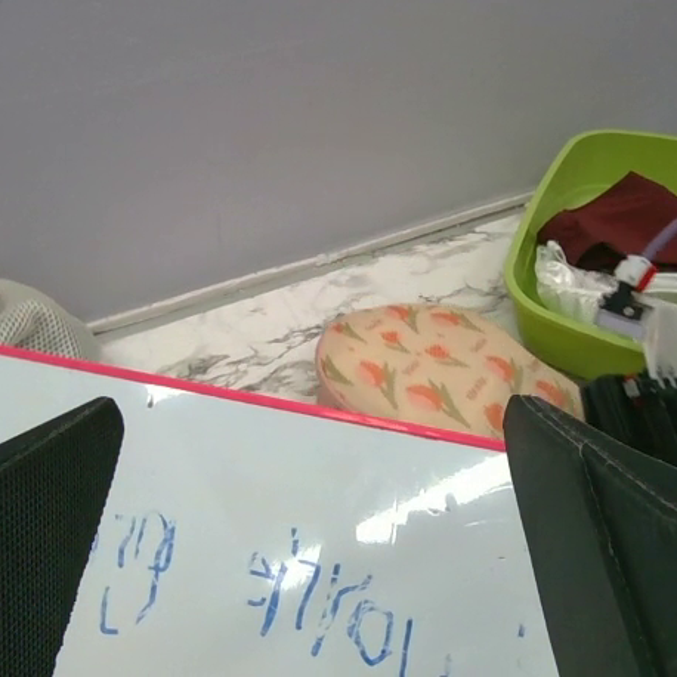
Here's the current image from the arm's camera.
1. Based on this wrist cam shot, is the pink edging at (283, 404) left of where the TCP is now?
Yes.
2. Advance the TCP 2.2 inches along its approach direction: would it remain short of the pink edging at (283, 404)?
Yes.
